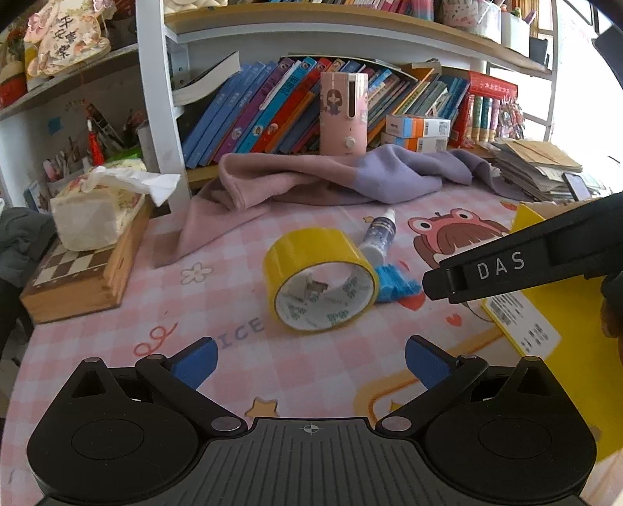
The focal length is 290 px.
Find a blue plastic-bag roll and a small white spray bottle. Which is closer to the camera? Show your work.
Blue plastic-bag roll: pixel (395, 286), depth ≈ 27.1 cm
Small white spray bottle: pixel (379, 233), depth ≈ 31.5 cm
Comparison: 27.1 < 31.5
Closer: blue plastic-bag roll
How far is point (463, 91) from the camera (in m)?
0.530
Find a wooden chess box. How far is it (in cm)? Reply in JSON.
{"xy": [81, 280], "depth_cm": 24.0}
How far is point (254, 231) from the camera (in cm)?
38.4
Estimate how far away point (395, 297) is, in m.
0.276
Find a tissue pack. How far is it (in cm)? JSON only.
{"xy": [97, 206], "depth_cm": 24.8}
